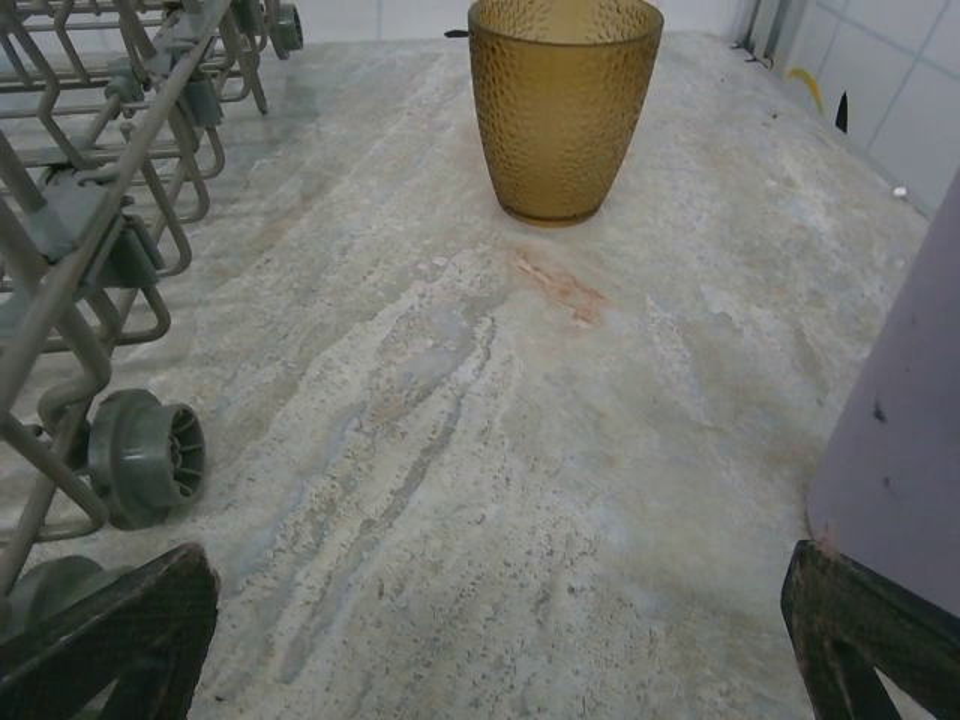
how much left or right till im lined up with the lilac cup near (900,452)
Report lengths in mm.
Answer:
Right 82 millimeters
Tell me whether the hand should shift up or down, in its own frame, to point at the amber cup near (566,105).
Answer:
Up
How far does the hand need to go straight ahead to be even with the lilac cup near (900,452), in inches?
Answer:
1.1 inches
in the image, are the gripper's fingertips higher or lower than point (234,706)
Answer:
Higher
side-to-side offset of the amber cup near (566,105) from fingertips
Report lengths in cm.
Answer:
Right 2.5 centimeters
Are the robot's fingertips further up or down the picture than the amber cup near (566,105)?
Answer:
Down
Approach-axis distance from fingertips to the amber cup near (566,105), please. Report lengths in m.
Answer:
0.159 meters
